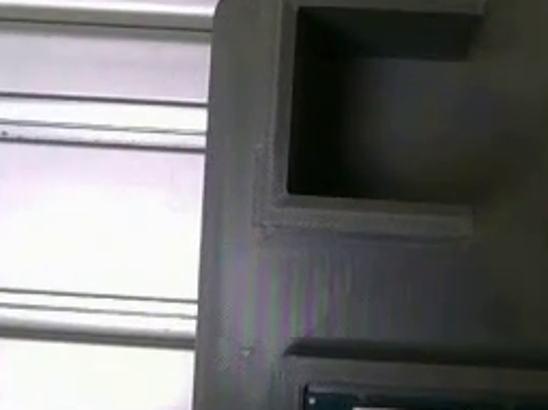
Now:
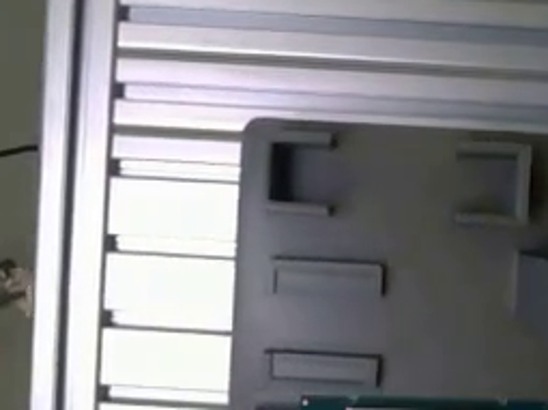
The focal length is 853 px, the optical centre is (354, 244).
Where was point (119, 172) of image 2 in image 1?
out of view
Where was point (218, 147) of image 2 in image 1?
[152, 57]
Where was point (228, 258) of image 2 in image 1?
[182, 347]
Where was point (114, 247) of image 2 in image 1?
out of view
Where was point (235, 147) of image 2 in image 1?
[196, 52]
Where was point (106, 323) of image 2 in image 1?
out of view
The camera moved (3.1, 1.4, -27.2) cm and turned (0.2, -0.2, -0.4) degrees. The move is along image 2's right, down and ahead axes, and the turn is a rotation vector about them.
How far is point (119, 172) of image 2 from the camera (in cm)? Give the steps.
In image 1: out of view, so can't triangulate
Depth by eye ≈ 44.3 cm
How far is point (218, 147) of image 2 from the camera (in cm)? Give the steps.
In image 1: (152, 57)
Lens distortion: small
Corrected for the turn = (152, 57) rotated by (-0.2, 0.2, 0.4) degrees = (157, 59)
Disparity in y = 59 - 147 = -88 px
Pixels from centre = 59 - 244 = -185 px
Depth = (focal length × move down - pixels from centre × move ahead) / disparity = (853 × 1.4 - (-185) × (-27.2)) / (-88) = (1194.2 - 5032) / (-88) = -3837.8 / (-88) = 43.6 cm
